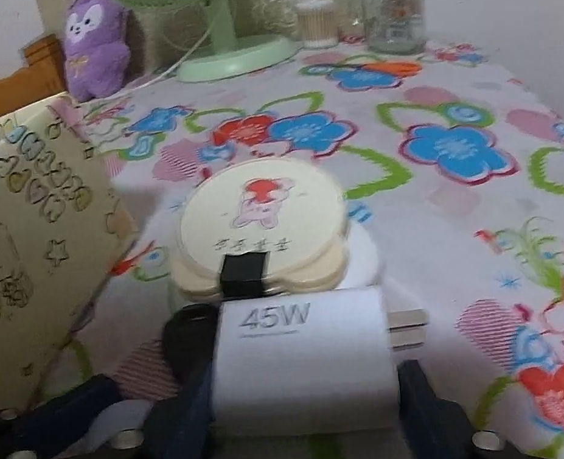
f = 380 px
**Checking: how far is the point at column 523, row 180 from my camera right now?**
About 19.6 centimetres.

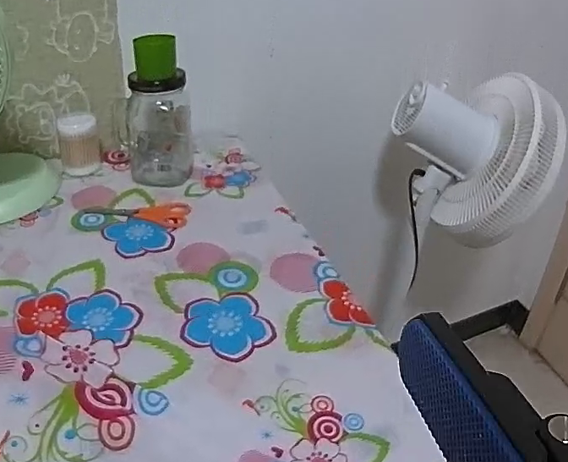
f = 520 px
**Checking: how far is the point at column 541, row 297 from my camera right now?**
About 133.9 centimetres.

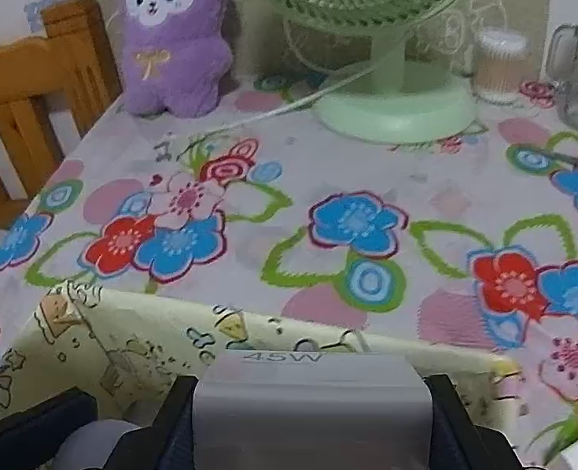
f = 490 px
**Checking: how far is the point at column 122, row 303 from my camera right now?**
About 19.0 centimetres.

